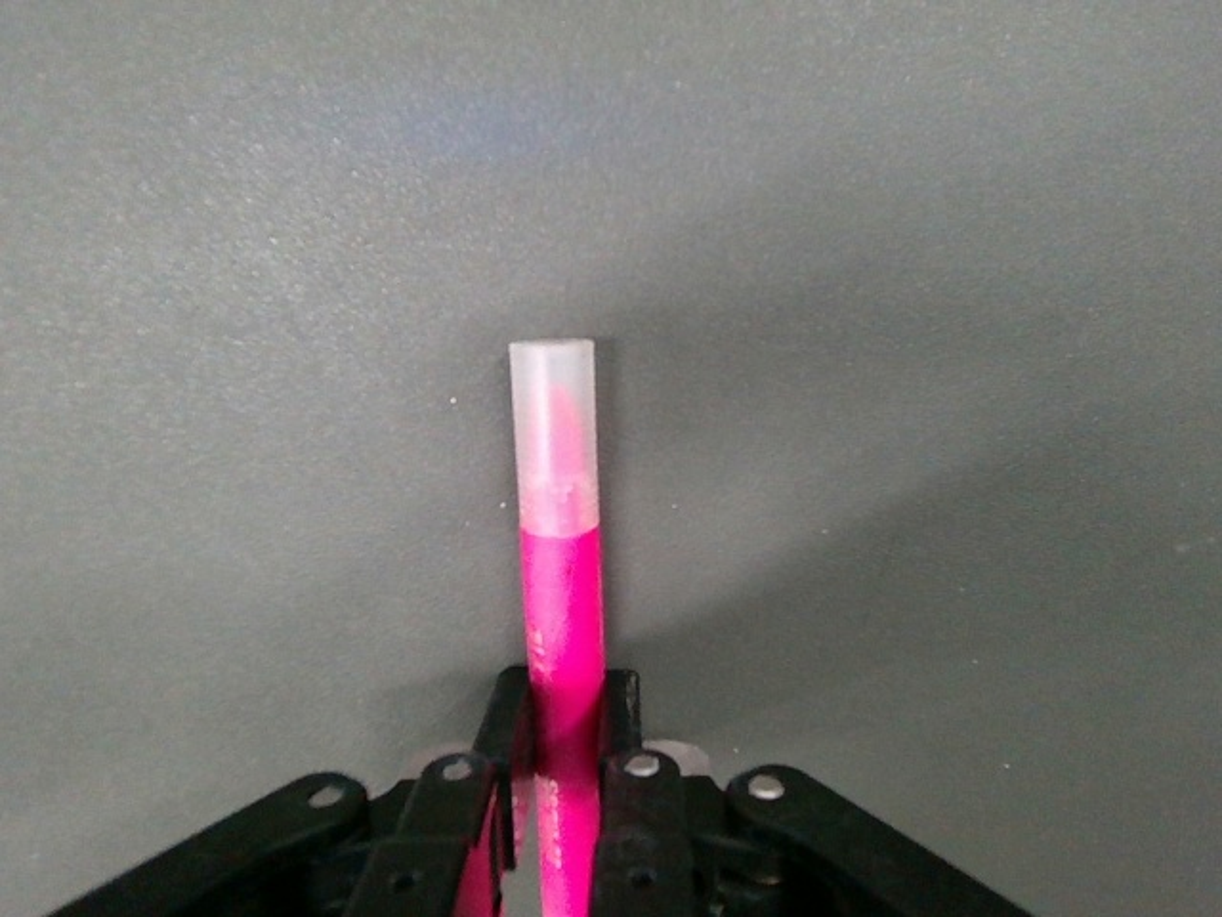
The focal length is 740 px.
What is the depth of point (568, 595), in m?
0.142
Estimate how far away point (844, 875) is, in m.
0.091
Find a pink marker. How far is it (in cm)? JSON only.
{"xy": [554, 371], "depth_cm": 13.4}
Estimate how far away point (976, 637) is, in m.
0.159
